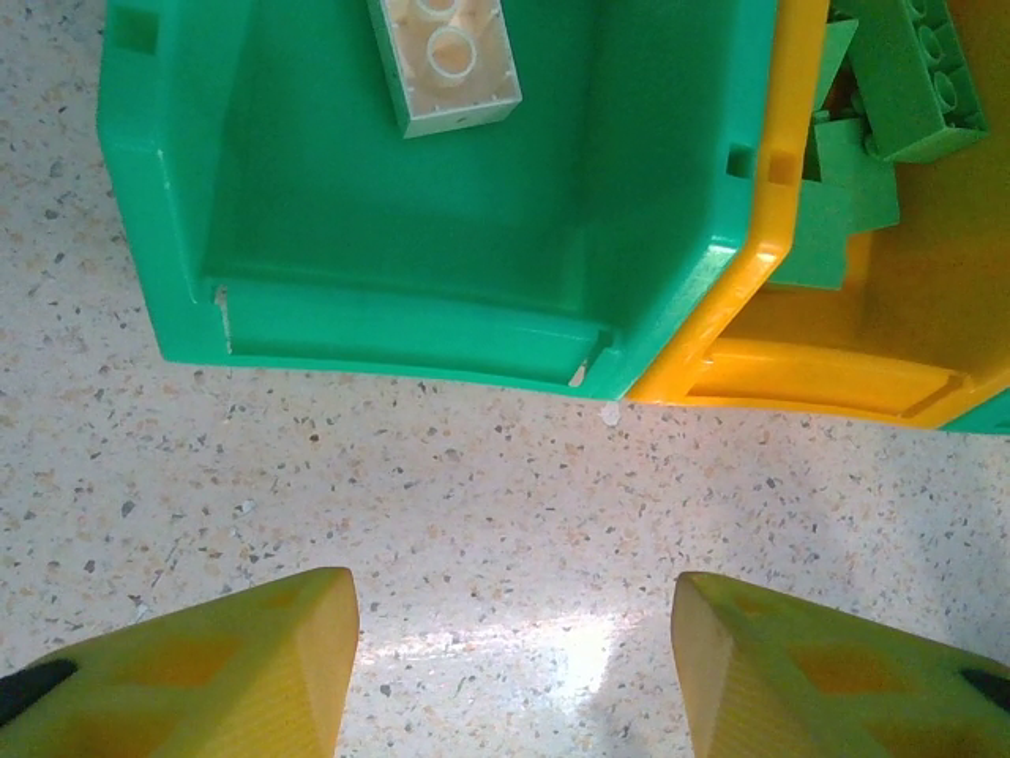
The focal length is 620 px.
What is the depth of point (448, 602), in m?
0.201
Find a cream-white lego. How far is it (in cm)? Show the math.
Pixel: (447, 51)
Endpoints: (387, 71), (509, 43)
Apparent size = sqrt((509 - 387)**2 + (71 - 43)**2) = 125 px
Real size ~ 3.4 cm
Depth = focal length * real size / apparent size = 620 * 3.4 / 125 = 16.9 cm
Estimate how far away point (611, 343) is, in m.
0.155
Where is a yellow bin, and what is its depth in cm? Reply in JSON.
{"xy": [923, 292], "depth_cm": 20.9}
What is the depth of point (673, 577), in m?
0.224
